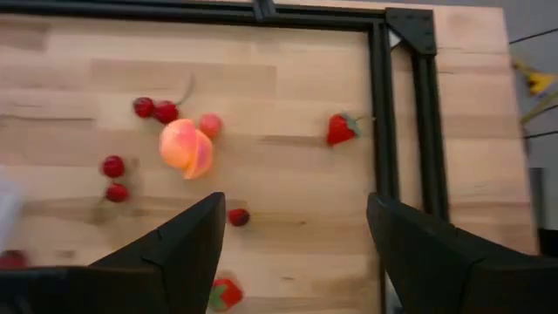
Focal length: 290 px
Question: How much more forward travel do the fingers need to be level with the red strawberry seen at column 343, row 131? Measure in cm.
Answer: About 21.0 centimetres

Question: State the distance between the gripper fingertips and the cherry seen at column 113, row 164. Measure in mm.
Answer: About 265 millimetres

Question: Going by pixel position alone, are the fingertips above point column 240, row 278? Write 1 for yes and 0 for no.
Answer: 1

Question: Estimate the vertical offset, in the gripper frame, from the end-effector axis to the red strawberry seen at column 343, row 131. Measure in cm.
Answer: Down 2.7 centimetres

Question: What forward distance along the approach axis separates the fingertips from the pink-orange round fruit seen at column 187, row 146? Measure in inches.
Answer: About 6.9 inches

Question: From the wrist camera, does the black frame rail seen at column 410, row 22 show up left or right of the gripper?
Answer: Right

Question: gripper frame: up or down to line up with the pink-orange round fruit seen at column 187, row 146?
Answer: Down

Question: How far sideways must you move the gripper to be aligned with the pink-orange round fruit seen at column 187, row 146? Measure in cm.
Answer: Left 10.2 centimetres

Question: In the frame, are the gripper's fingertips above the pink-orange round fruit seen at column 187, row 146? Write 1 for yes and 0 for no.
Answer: 0

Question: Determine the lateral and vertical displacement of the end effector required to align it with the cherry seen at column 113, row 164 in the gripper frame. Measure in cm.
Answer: Left 18.5 centimetres, then down 5.6 centimetres

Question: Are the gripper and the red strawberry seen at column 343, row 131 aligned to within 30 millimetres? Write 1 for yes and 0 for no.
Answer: 0

